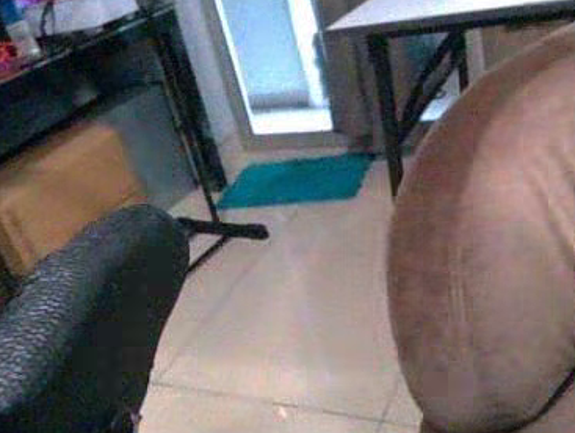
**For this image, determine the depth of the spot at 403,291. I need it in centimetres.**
64.3 cm

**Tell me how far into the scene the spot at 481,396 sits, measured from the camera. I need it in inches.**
25.4 in

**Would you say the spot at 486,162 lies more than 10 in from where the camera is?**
yes

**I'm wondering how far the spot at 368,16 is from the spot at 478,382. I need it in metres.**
0.652 m

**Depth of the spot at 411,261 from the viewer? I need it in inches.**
25.3 in

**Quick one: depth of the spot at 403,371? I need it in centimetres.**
67.1 cm

